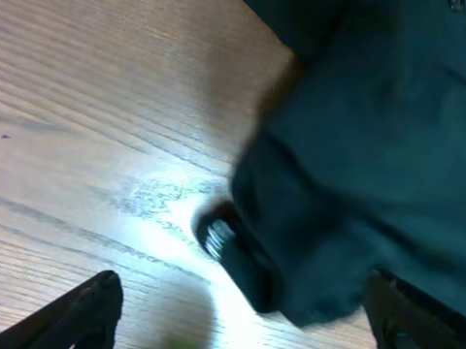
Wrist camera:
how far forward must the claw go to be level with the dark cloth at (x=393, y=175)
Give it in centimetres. approx. 11.8 cm
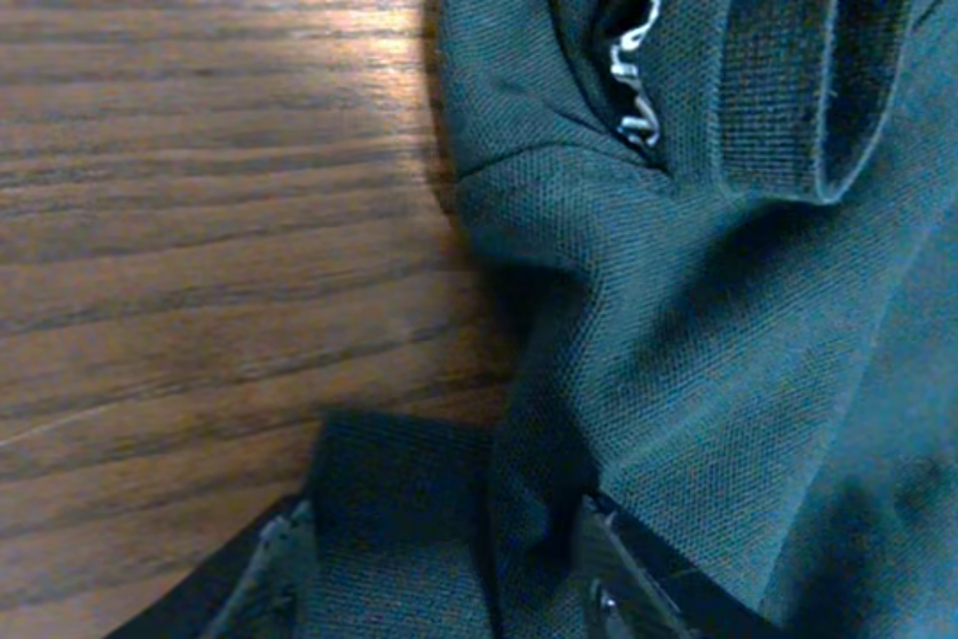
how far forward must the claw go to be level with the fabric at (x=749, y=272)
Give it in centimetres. approx. 2.6 cm
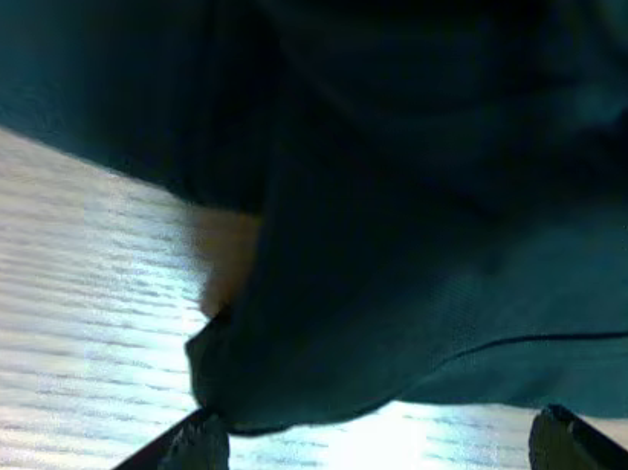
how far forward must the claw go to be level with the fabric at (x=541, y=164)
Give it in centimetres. approx. 5.6 cm
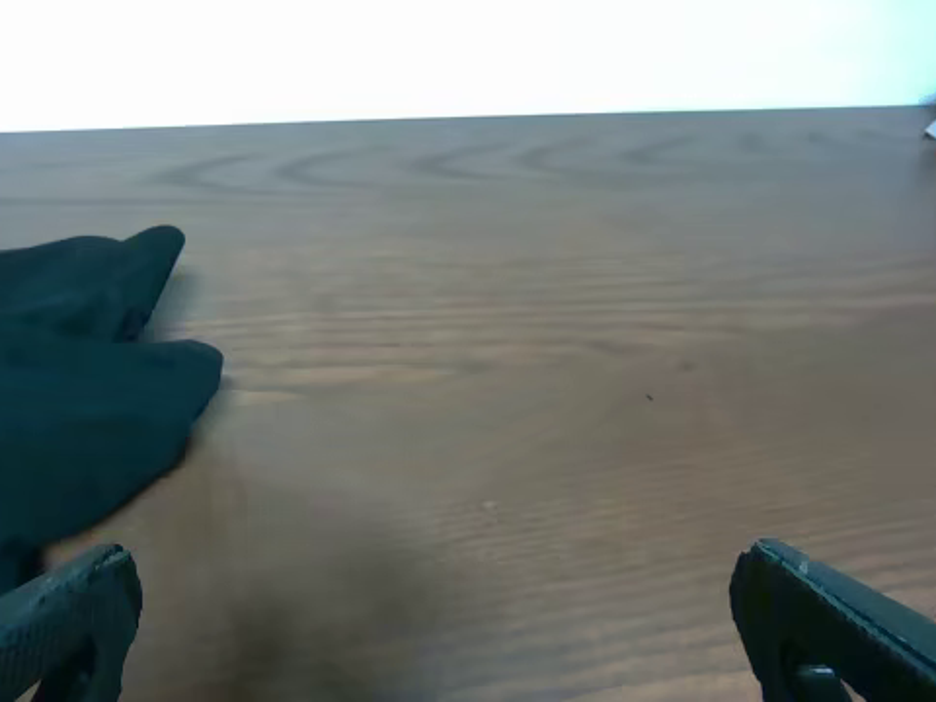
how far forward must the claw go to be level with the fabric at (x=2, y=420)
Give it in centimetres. approx. 12.2 cm
